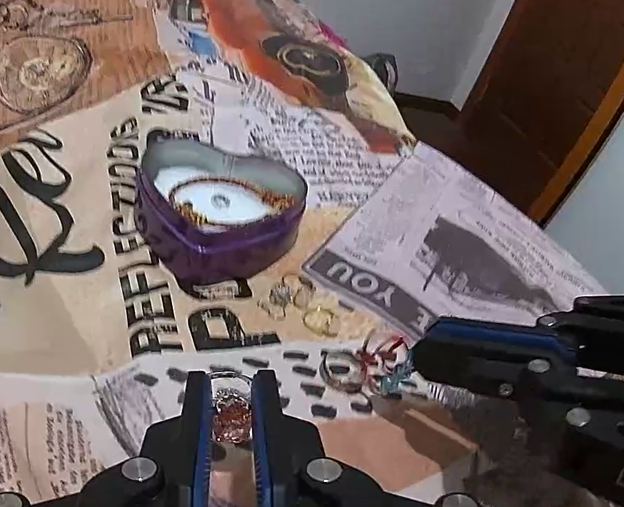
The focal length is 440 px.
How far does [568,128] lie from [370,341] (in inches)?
75.34

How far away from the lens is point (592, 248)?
1.091 meters

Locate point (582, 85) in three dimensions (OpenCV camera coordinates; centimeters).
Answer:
(121.0, -72.4, 154.4)

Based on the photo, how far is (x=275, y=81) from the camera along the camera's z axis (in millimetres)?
626

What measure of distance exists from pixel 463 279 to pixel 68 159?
0.970 feet

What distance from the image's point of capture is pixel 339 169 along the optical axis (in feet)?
1.159

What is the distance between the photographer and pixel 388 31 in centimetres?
174.6

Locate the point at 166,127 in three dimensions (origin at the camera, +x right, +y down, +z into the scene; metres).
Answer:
(-0.103, -0.093, 0.299)

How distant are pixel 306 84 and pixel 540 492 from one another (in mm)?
633

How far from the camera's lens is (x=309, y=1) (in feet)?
4.864

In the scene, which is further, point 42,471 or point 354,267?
point 354,267

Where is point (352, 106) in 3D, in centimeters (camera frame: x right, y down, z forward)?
(7.0, -23.3, 67.4)

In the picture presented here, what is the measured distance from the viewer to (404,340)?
23.3 centimetres

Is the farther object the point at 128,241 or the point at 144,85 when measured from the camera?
the point at 144,85

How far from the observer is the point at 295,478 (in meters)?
0.078

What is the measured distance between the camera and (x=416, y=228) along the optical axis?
1.045ft

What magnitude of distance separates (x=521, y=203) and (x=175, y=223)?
2.047 metres

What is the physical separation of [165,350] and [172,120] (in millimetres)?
196

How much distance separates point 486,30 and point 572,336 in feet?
7.528

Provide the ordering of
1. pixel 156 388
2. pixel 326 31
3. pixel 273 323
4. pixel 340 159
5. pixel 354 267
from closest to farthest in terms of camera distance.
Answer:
pixel 156 388
pixel 273 323
pixel 354 267
pixel 340 159
pixel 326 31

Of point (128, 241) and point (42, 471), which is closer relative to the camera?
point (42, 471)

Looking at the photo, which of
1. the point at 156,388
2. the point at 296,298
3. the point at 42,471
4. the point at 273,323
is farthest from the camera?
the point at 296,298

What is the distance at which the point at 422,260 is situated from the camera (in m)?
0.293
